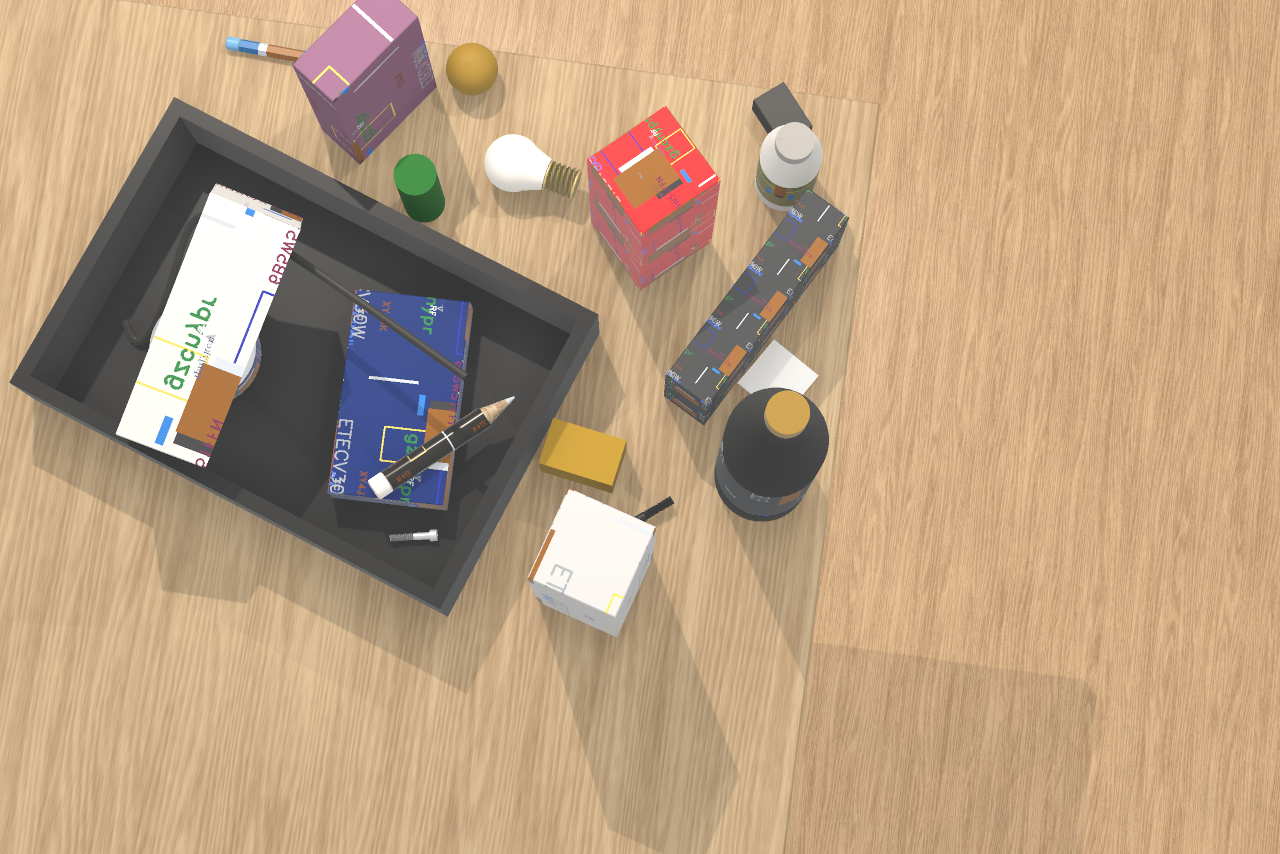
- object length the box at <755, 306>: 20 cm
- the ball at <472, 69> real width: 4 cm
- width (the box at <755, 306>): 5 cm
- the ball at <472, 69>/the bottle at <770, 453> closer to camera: The bottle
